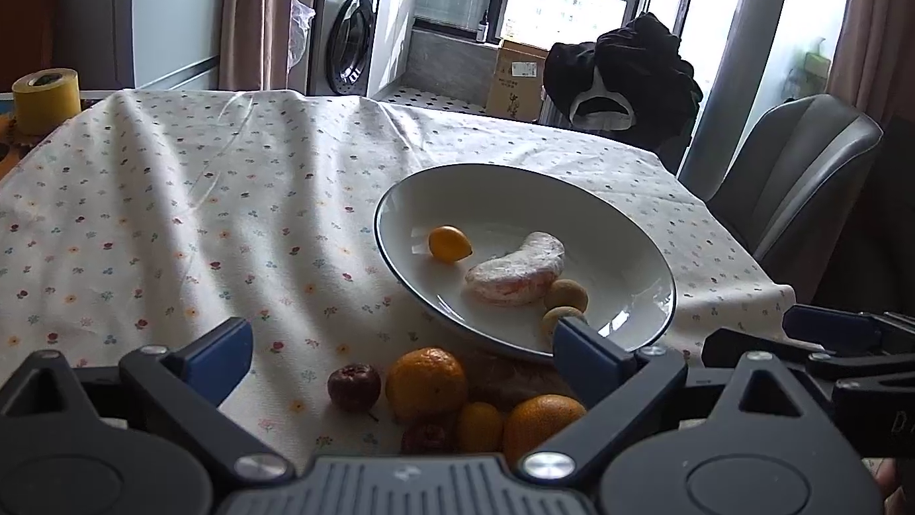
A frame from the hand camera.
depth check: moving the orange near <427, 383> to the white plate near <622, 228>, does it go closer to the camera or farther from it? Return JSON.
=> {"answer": "farther"}
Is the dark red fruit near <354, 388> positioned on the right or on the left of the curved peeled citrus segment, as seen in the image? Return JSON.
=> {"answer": "left"}
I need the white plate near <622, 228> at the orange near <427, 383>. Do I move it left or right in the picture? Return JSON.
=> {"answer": "left"}
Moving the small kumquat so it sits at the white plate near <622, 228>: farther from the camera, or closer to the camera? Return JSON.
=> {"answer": "farther"}
